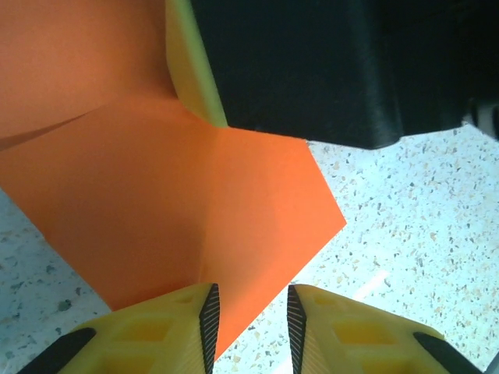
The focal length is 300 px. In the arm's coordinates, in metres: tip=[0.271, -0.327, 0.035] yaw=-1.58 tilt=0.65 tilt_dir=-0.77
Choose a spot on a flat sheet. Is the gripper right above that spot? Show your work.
Flat sheet: pixel (195, 195)
Where the gripper would land: (224, 276)
Gap right in the picture ~ -0.011 m
Gap up in the picture ~ 0.031 m
Picture right, in the arm's axes = (cos(yaw), sin(yaw)) = (cos(-1.58), sin(-1.58)) = (-0.009, -1.000)
Picture up, in the arm's axes = (-sin(yaw), cos(yaw)) = (1.000, -0.009)
Move = gap right * picture right + gap up * picture up = -0.011 * (-0.009, -1.000) + 0.031 * (1.000, -0.009) = (0.031, 0.011) m
Target = tip + move = (0.271, -0.327) + (0.031, 0.011) = (0.302, -0.316) m
Length of the move = sqrt(0.031**2 + 0.011**2) = 0.033 m
Lined up (within 0.02 m)? 0.033 >= 0.02, so no
